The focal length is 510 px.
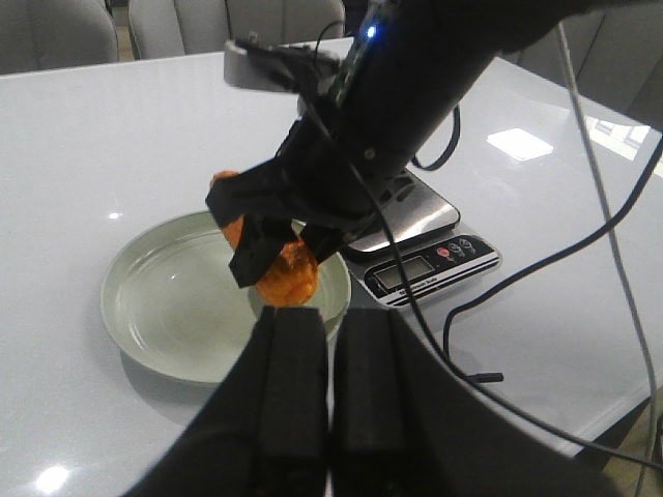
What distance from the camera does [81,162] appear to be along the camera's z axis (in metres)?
0.587

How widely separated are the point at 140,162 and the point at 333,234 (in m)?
0.349

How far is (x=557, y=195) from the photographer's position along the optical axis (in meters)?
0.629

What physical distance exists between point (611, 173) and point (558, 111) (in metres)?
0.189

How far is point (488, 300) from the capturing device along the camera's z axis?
18.61 inches

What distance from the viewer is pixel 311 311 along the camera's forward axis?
10.7 cm

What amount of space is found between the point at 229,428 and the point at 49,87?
2.614 feet

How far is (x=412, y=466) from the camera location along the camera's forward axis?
74mm

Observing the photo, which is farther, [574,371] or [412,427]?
[574,371]

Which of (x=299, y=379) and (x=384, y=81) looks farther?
(x=384, y=81)

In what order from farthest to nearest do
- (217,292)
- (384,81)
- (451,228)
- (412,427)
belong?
(451,228) → (217,292) → (384,81) → (412,427)

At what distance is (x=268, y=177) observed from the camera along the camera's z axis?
291 millimetres

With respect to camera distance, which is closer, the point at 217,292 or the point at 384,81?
the point at 384,81

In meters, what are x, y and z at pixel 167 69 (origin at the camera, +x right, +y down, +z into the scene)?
(-0.264, -0.249, 0.818)

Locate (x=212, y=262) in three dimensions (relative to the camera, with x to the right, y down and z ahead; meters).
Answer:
(-0.108, 0.034, 0.461)

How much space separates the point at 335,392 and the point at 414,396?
1.8 centimetres

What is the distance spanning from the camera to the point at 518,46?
23.3cm

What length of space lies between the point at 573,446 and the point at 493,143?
0.453 metres

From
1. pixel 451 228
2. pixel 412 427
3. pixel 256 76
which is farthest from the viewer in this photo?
pixel 451 228

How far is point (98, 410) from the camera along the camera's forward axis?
1.141ft

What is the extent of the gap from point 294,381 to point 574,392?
0.386 meters

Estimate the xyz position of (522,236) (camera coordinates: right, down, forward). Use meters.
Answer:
(0.207, 0.012, 0.555)

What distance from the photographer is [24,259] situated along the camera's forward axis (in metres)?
0.454
